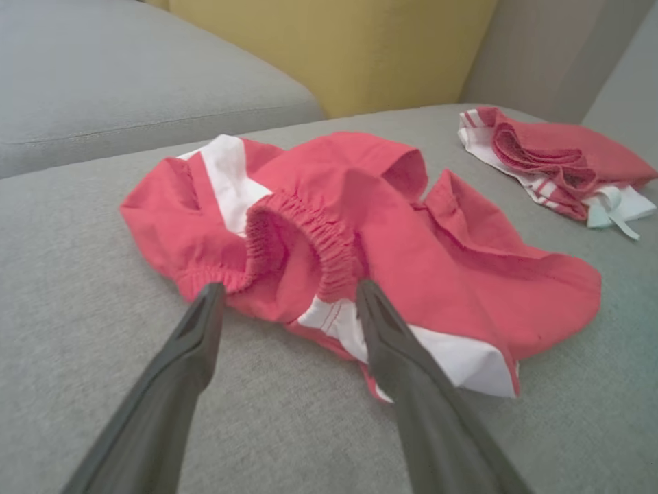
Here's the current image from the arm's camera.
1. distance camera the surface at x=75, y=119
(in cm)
I'd say 41.4 centimeters.
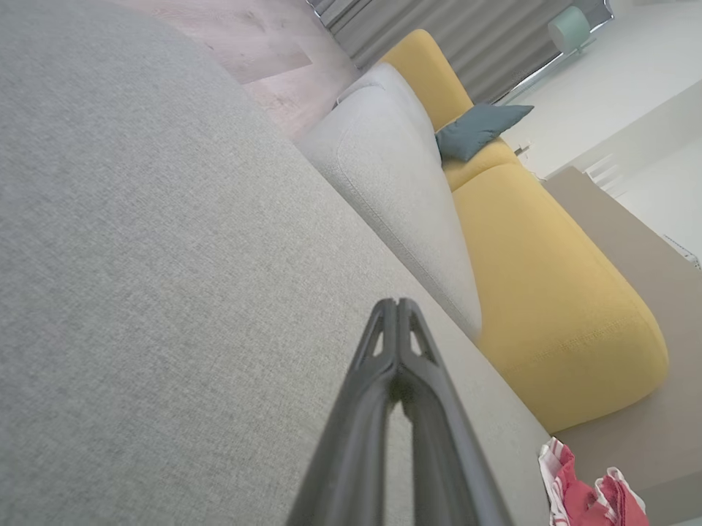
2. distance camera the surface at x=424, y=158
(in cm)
I'd say 120.2 centimeters.
